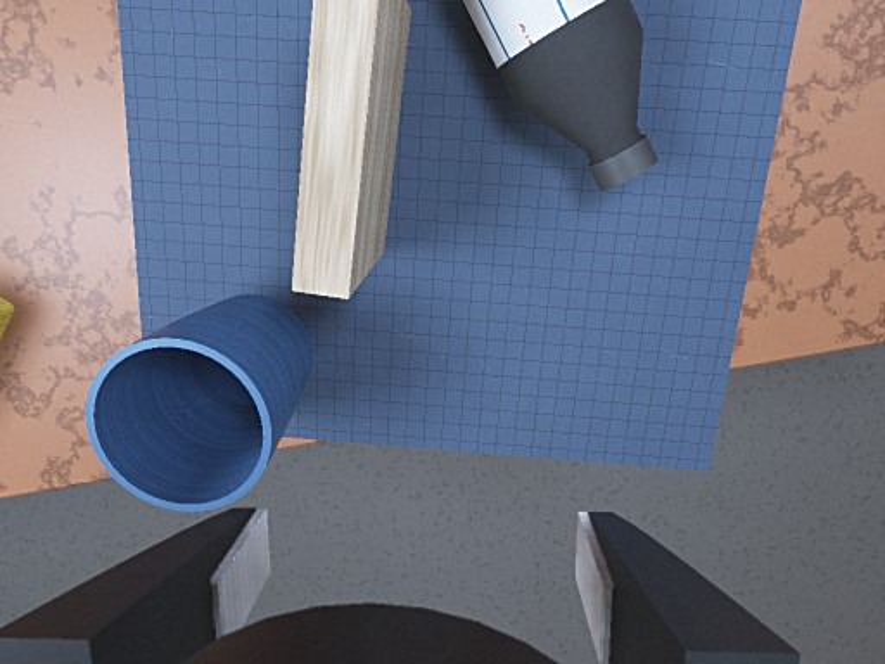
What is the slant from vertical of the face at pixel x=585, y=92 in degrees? Approximately 60 deg.
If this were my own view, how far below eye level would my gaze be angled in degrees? Approximately 73 deg.
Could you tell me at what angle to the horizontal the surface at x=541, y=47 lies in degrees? Approximately 26 deg.
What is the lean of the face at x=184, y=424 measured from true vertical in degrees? Approximately 4 deg.
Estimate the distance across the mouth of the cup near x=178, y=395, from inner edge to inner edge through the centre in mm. Approximately 75 millimeters.
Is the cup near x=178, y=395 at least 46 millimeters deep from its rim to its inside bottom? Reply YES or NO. YES.
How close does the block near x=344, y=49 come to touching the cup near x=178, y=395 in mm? Approximately 42 millimeters.
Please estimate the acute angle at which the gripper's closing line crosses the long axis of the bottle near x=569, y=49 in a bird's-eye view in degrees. Approximately 61 deg.
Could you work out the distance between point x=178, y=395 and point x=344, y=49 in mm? Approximately 213 millimeters.
